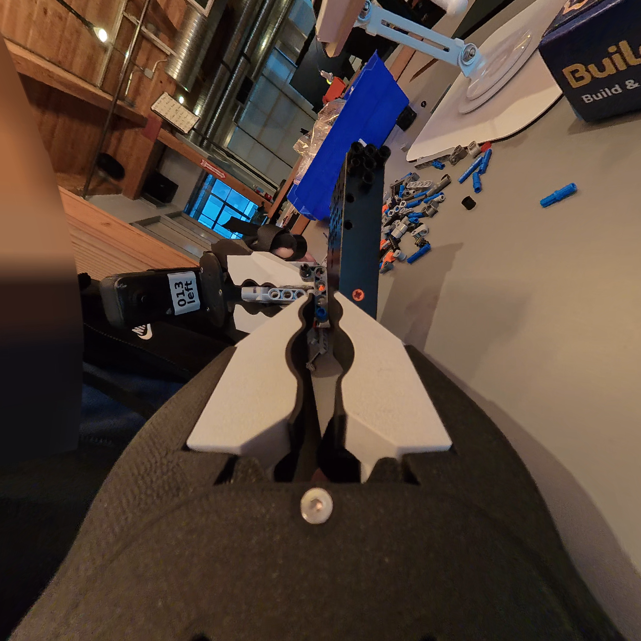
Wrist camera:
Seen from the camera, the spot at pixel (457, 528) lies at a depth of 4.7 cm.
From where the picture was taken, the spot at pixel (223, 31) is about 429.7 cm away.
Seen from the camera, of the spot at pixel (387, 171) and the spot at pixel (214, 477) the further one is the spot at pixel (387, 171).
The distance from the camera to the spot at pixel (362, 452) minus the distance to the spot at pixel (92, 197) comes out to -392.8 cm.
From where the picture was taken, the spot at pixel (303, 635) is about 3.6 cm away.
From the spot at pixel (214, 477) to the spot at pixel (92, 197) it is 551.3 cm.
